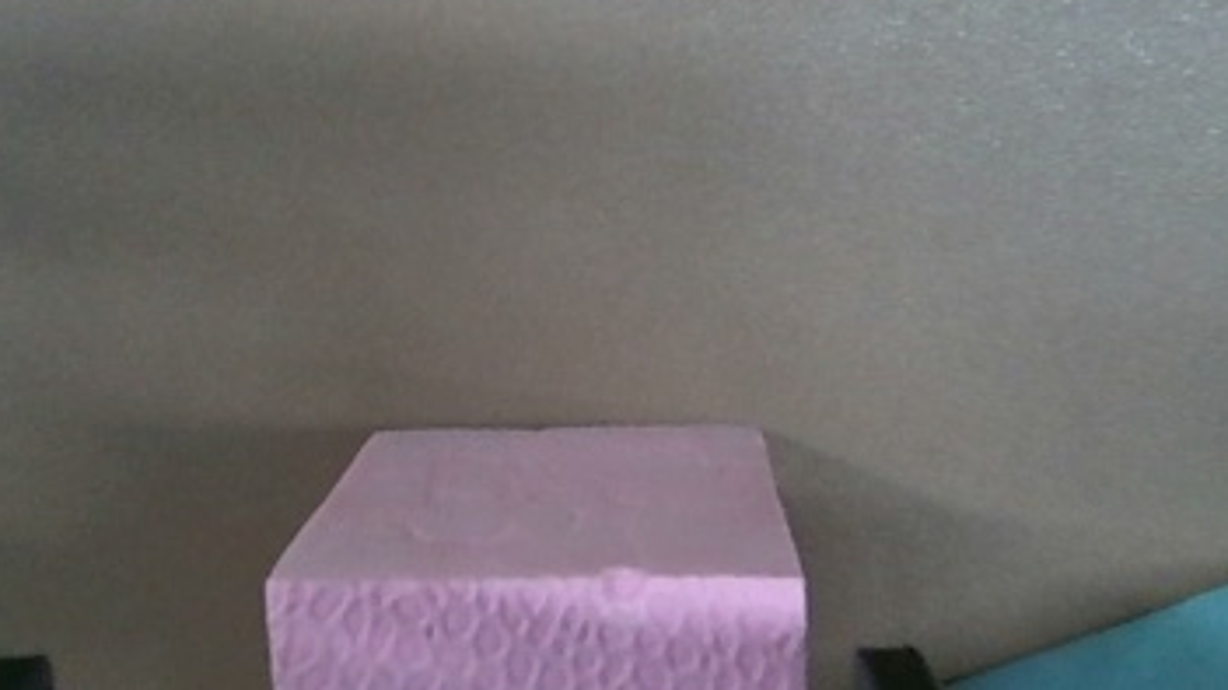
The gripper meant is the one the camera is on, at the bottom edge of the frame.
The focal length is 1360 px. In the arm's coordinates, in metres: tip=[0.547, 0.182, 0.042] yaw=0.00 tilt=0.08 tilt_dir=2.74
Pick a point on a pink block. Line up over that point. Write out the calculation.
Pink block: at (533, 635)
Spot straight below the gripper: (458, 670)
Offset right in the image ≈ 0.011 m
Offset up in the image ≈ 0.013 m
Image right, in the arm's axes = (cos(yaw), sin(yaw)) = (cos(0.00), sin(0.00)) = (1.000, 0.000)
Image up, in the arm's axes = (-sin(yaw), cos(yaw)) = (0.000, 1.000)
Move = offset right * image right + offset up * image up = 0.011 * (1.000, 0.000) + 0.013 * (0.000, 1.000) = (0.011, 0.013) m
Target = tip + move = (0.547, 0.182) + (0.011, 0.013) = (0.558, 0.195) m
Length of the move = sqrt(0.011^2 + 0.013^2) = 0.017 m
Lined up before moving (within 0.02 m)? 0.017 < 0.02, so yes
